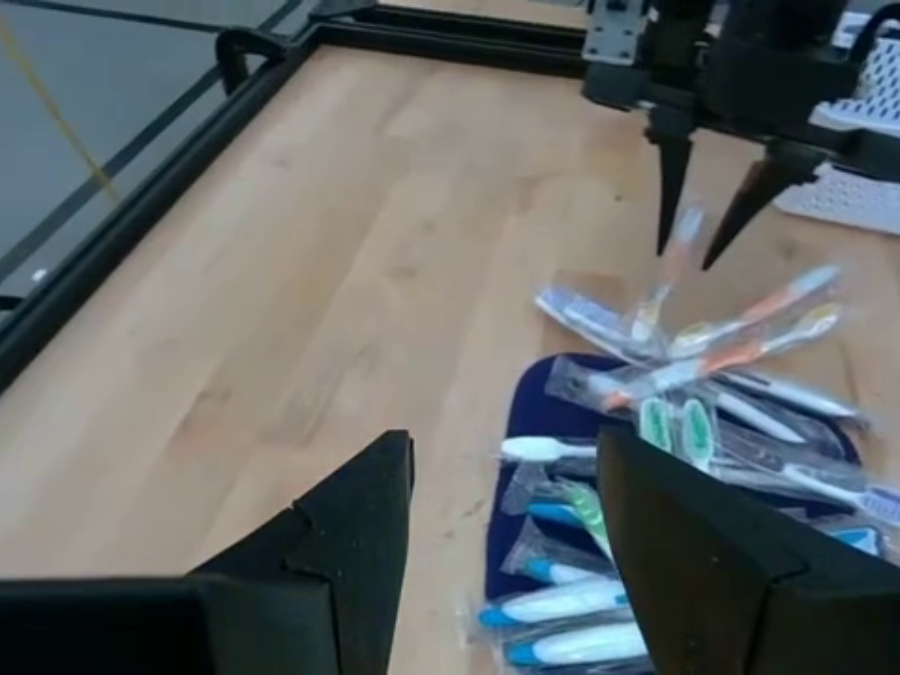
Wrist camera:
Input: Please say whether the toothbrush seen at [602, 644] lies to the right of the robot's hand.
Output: Yes.
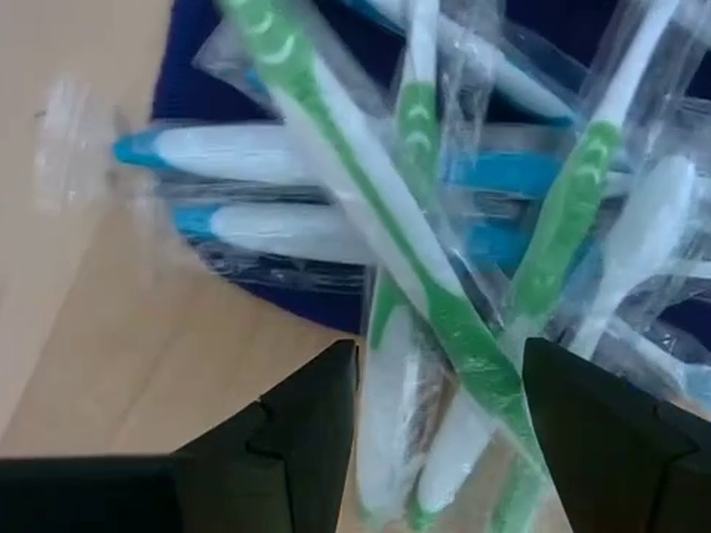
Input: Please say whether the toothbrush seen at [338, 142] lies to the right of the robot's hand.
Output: No.
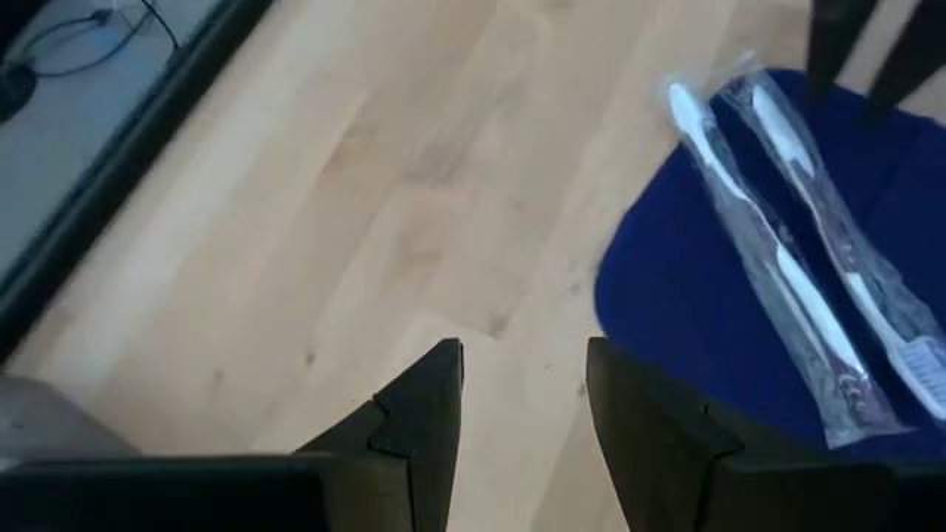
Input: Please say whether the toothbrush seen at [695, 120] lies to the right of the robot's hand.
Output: Yes.
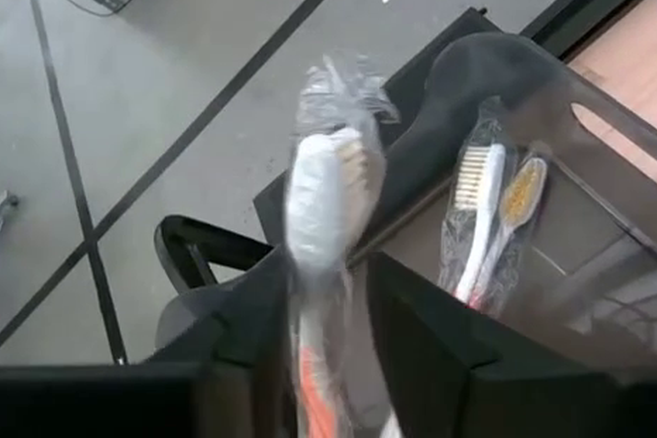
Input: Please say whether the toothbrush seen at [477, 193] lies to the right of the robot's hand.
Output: Yes.
